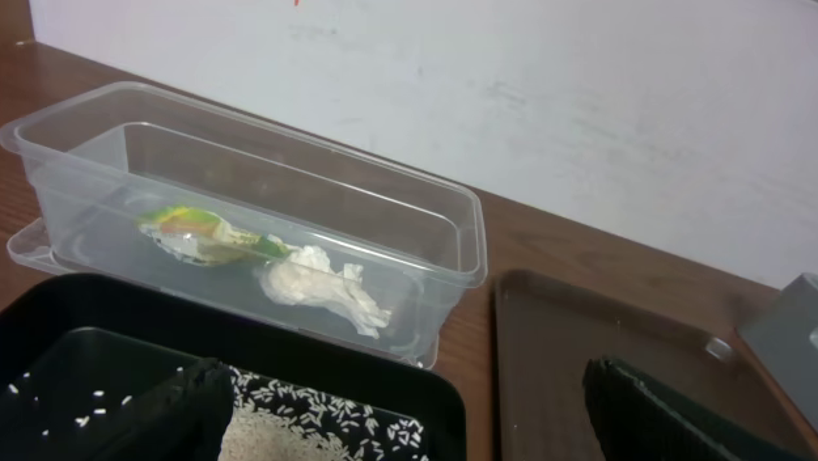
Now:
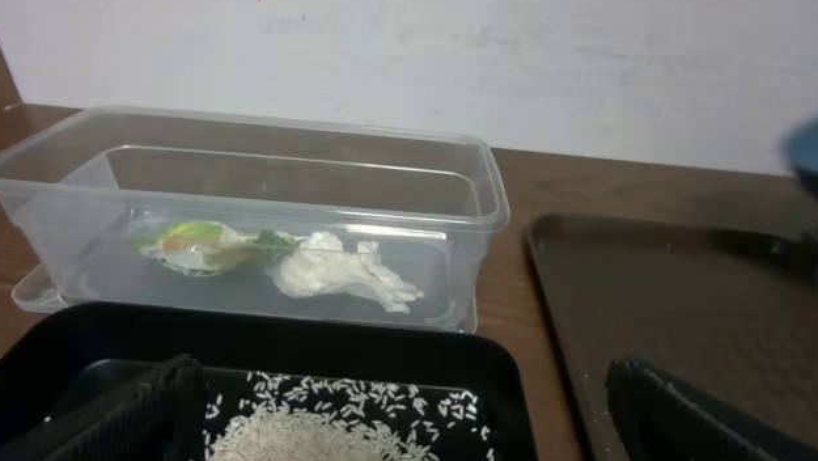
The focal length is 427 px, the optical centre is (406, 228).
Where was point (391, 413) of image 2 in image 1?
[345, 428]
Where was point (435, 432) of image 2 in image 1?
[380, 453]
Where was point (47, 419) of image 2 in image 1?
[27, 375]
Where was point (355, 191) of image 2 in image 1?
[349, 211]
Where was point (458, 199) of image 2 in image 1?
[441, 240]
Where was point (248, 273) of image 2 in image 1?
[236, 269]
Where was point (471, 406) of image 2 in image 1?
[416, 435]
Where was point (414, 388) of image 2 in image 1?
[369, 408]
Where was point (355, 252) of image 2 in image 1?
[340, 272]
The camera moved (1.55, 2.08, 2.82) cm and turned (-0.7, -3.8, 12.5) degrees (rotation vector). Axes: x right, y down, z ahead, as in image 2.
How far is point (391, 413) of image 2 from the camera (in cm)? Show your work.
Same point in image 1: (345, 428)
Lens distortion: small
Corrected for the turn = (345, 428) rotated by (0.7, 3.8, -12.5) degrees = (417, 426)
Parallax in x = 417 - 391 = 26 px
Pixels from centre = 417 - 406 = 11 px
Depth = (focal length · move right - pixels from centre · move ahead) / parallax = (427 · 1.55 - 11 · 2.82) / 26 = (661.85 - 31.02) / 26 = 630.83 / 26 = 24.3 cm
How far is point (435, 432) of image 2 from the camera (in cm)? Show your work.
Same point in image 1: (380, 453)
Lens distortion: small
Corrected for the turn = (380, 453) rotated by (0.7, 3.8, -12.5) degrees = (457, 444)
Parallax in x = 457 - 435 = 22 px
Pixels from centre = 457 - 406 = 51 px
Depth = (focal length · move right - pixels from centre · move ahead) / parallax = (427 · 1.55 - 51 · 2.82) / 22 = (661.85 - 143.82) / 22 = 518.03 / 22 = 23.5 cm
